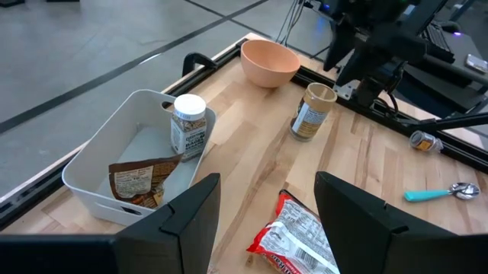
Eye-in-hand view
### Which side edge of the image, left or right, would the brown packet at (136, 177) reach if pushed sideways along the longest route out?
right

### If a conveyor moved the brown packet at (136, 177) sideways until it reached the gripper, would it carry the brown packet at (136, 177) right or left in the camera image?
right

